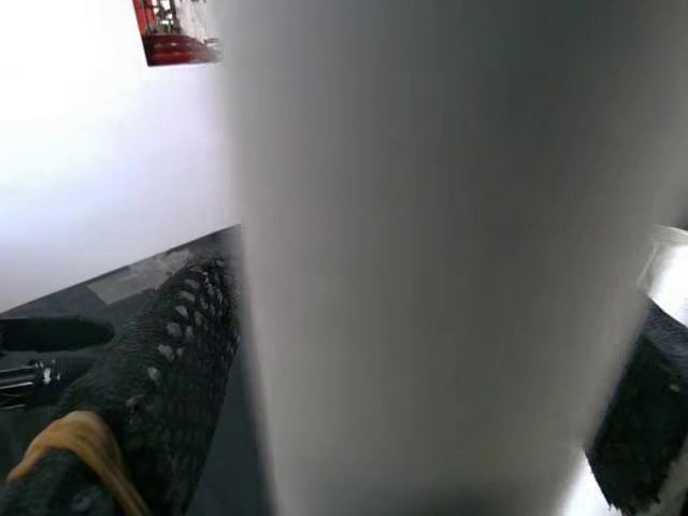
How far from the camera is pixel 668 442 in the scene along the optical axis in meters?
0.07

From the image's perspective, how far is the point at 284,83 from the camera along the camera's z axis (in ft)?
0.23

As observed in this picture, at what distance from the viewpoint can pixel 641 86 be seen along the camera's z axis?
65mm

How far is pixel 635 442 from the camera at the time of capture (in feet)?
0.20

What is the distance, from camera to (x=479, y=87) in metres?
0.07

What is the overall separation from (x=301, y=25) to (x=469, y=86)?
27 mm

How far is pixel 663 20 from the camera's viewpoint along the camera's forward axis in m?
0.06

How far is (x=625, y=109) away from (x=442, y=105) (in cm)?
2.7

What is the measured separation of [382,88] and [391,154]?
0.02 meters

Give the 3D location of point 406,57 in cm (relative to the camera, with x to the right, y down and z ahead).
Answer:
(0.9, -2.8, 6.5)

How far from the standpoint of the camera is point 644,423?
0.200 feet

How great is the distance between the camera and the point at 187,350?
64 mm

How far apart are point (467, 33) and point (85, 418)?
0.233 feet

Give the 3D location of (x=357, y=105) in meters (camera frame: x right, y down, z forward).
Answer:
(0.001, -0.022, 0.068)

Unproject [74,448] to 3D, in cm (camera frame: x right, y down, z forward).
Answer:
(-3.1, 2.3, 5.0)

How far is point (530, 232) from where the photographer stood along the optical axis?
0.171 feet
